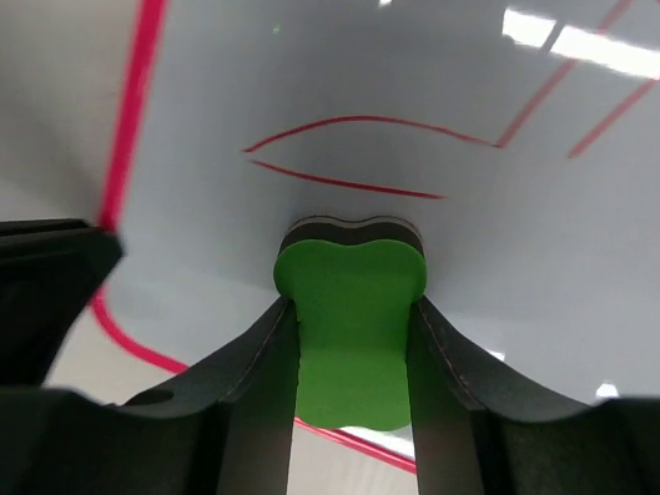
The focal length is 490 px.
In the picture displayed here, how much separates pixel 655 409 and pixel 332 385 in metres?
0.120

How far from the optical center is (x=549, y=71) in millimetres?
115

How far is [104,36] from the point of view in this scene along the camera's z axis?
0.412 feet

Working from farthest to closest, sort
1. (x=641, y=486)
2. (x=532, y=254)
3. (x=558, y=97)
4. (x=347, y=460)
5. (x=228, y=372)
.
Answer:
(x=347, y=460) > (x=532, y=254) > (x=558, y=97) > (x=228, y=372) > (x=641, y=486)

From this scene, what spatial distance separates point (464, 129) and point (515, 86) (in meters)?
0.016

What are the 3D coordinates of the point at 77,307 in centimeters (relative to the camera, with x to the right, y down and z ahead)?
(-8.0, 1.9, 15.9)

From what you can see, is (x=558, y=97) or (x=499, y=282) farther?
(x=499, y=282)

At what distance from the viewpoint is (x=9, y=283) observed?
137 mm

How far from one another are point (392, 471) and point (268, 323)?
12.0 cm

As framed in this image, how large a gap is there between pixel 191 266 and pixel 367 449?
0.338 feet

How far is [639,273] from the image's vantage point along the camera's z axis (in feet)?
0.460

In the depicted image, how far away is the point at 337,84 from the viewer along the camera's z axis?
124mm

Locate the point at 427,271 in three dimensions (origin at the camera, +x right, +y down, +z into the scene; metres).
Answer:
(0.029, 0.007, 0.147)

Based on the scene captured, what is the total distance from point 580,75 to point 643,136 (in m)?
0.024

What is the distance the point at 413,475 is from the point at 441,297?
3.74 inches

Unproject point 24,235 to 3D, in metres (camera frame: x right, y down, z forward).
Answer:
(-0.090, -0.004, 0.148)

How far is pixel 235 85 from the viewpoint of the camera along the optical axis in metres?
0.127

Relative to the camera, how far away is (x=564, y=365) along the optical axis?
0.159 meters

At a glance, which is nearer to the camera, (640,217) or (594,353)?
(640,217)

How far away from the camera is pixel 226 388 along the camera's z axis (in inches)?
3.22

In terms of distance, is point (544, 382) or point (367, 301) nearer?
point (367, 301)

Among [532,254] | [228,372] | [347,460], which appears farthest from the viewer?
[347,460]

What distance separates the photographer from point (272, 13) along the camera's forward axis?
0.117 m
